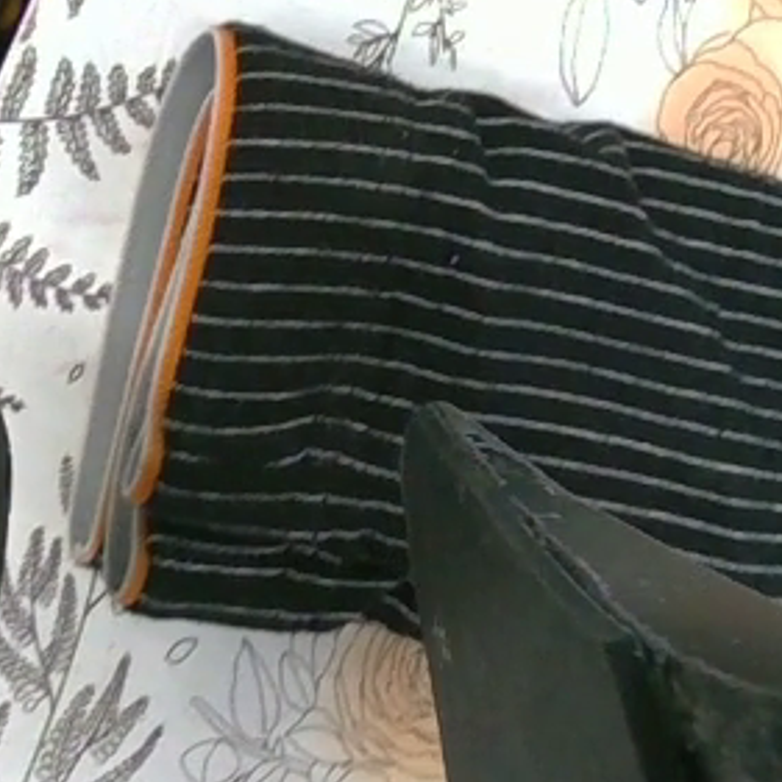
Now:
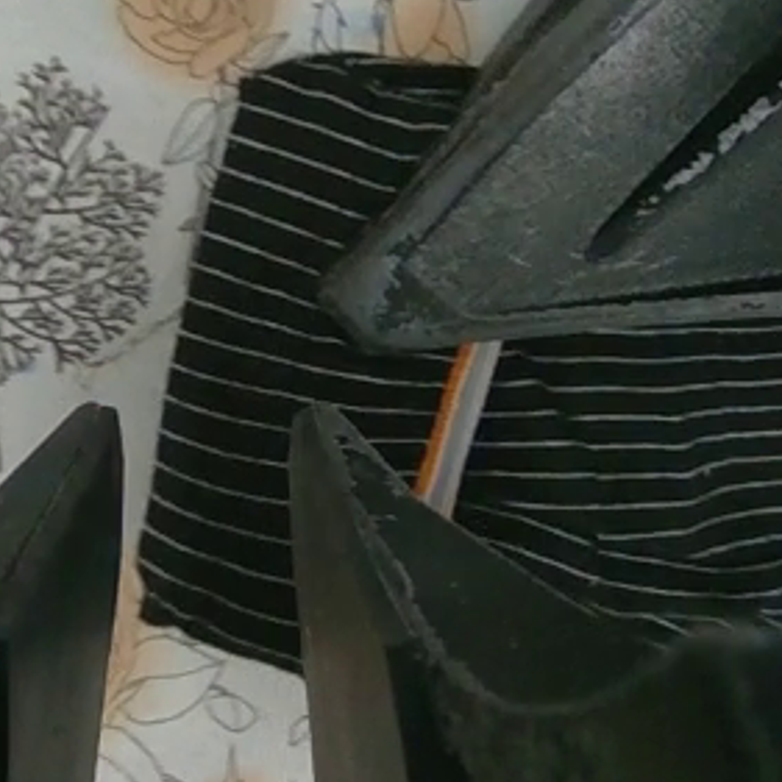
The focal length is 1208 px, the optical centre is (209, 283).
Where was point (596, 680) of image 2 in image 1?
on the gripper
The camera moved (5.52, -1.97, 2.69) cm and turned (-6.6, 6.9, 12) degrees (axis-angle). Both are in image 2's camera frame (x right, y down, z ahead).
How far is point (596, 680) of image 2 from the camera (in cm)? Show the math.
In image 1: it moves with the camera, so can't triangulate
Estimated depth ≈ 6.5 cm
